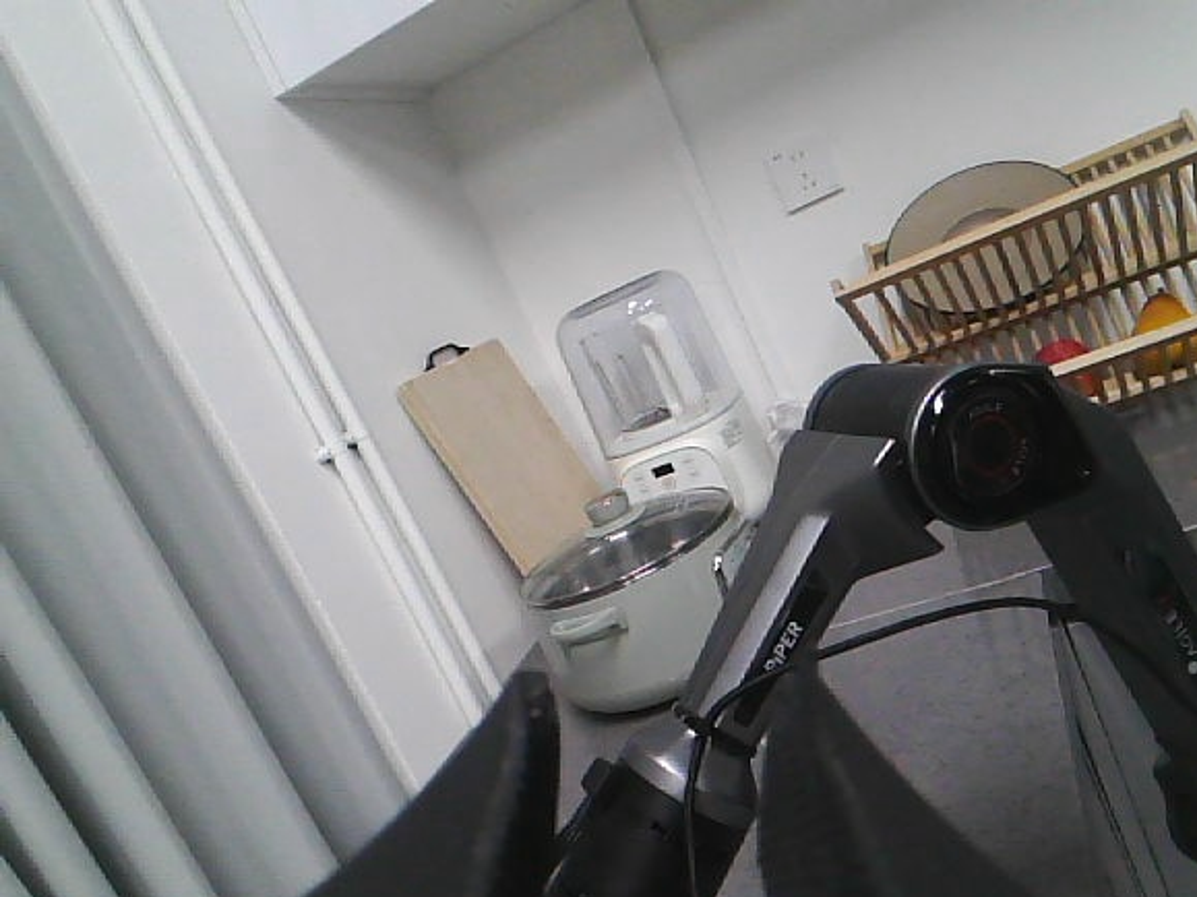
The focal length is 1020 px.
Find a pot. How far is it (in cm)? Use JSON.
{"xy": [631, 600], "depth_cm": 90.6}
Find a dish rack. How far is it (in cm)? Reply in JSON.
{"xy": [1096, 271], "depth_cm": 114.5}
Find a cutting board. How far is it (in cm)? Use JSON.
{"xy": [499, 443], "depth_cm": 128.1}
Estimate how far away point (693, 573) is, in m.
0.919
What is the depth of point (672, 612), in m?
0.912
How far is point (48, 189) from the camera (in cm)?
83.8
